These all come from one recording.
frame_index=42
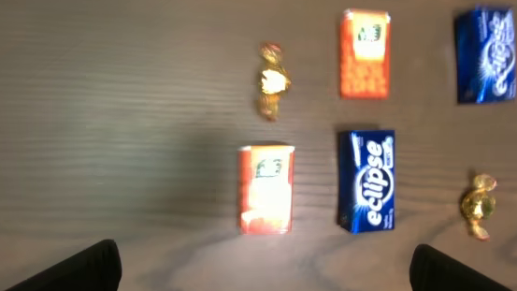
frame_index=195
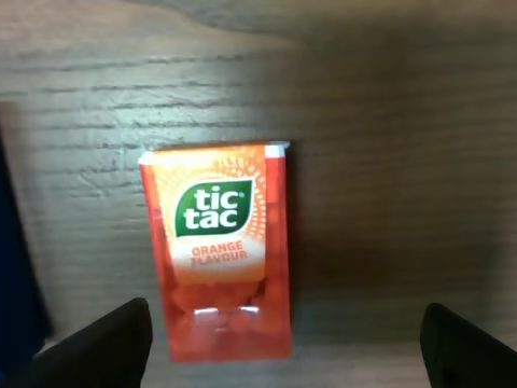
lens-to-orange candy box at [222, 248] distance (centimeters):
9.8
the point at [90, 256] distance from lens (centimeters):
11.7
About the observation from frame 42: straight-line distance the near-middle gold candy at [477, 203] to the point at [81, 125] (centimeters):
32.9
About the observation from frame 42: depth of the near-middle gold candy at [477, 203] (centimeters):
26.7
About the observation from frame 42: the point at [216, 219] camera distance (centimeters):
22.6
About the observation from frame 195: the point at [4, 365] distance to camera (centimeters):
10.7
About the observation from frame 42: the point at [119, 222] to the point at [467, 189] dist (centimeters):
29.9
